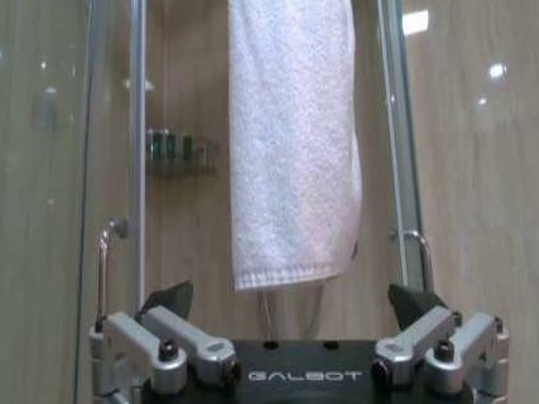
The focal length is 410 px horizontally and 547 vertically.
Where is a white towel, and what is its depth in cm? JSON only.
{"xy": [296, 177], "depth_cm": 47.8}
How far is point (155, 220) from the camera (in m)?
1.397
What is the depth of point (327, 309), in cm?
121.2
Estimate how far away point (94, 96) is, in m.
0.580
